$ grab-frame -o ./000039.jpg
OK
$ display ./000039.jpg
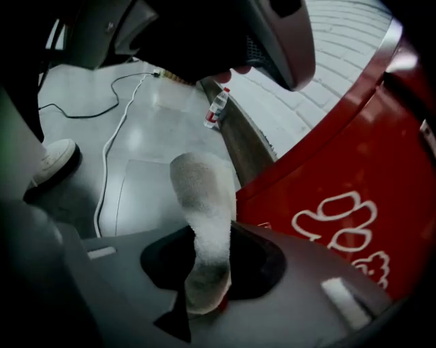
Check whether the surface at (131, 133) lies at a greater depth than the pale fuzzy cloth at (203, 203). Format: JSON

{"value": true}

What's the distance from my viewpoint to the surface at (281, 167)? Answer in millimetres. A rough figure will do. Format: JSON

{"value_mm": 83}

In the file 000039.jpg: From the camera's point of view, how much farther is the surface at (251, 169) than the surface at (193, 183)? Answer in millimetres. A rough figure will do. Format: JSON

{"value_mm": 266}

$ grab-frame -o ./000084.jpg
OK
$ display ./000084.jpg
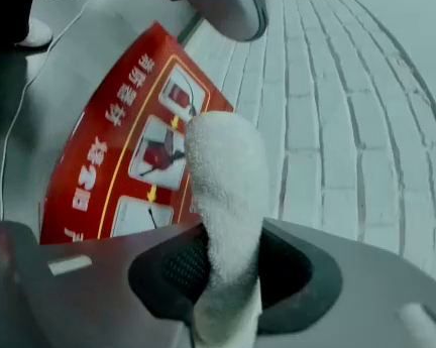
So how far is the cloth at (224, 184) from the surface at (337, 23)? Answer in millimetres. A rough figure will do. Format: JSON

{"value_mm": 591}

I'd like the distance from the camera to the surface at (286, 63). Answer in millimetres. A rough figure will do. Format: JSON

{"value_mm": 298}

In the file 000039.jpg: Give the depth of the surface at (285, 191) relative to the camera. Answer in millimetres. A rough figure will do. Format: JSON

{"value_mm": 77}

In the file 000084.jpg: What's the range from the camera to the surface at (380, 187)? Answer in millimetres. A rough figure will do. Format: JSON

{"value_mm": 154}

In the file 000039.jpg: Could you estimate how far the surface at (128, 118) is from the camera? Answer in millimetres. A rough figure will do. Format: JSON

{"value_mm": 316}

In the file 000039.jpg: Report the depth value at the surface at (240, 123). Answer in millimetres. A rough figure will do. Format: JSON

{"value_mm": 419}

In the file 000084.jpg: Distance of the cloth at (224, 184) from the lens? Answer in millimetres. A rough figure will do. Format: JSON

{"value_mm": 81}

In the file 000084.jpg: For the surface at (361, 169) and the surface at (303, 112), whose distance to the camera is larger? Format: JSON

{"value": "surface at (303, 112)"}

